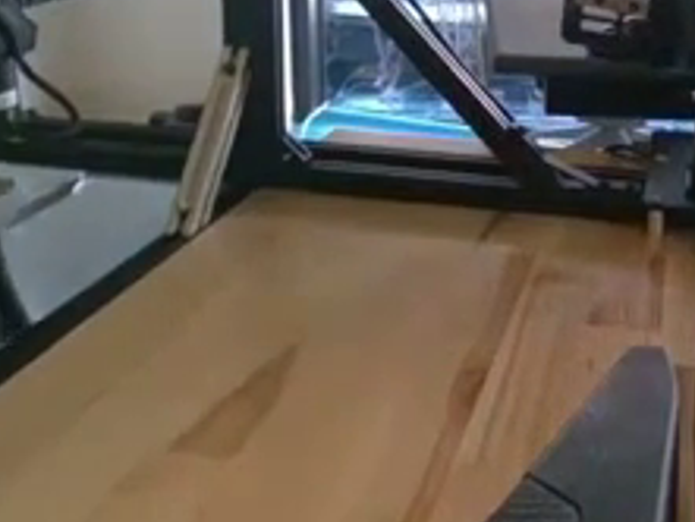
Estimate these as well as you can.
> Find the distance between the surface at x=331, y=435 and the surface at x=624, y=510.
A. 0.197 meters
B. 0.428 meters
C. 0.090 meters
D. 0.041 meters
B
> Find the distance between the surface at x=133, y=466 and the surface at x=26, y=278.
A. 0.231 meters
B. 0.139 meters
A
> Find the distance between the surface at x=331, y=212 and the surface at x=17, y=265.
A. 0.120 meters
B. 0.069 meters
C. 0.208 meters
C
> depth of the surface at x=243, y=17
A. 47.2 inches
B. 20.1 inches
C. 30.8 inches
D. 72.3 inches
C
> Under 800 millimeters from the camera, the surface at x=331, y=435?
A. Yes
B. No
A
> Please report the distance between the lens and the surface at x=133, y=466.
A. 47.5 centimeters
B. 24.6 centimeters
A
